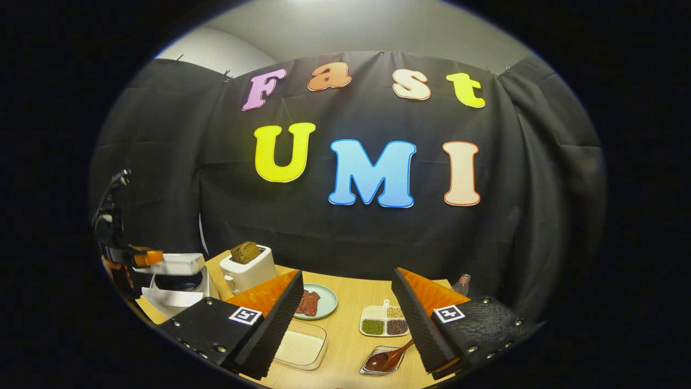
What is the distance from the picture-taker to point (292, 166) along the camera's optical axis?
32.71 inches

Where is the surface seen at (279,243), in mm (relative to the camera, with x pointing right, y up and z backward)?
(-359, -300, -868)

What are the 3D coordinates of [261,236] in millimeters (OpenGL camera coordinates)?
(-476, -263, -884)

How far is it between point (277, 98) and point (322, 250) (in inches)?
39.31

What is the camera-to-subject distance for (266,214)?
2.856ft

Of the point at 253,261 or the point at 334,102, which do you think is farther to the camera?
the point at 334,102

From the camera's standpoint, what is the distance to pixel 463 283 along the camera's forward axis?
1.453ft

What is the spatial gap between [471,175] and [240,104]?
1421 mm

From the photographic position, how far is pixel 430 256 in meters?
0.726

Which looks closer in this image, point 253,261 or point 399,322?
point 399,322

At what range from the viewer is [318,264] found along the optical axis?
0.833m

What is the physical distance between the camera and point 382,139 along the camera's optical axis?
2.486ft

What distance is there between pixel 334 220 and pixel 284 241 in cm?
31.3

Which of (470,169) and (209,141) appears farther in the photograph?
(209,141)

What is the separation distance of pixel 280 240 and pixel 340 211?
38.1 cm

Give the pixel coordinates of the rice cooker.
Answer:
[179,276]

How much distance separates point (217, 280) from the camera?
550mm

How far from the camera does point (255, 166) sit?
86.5cm
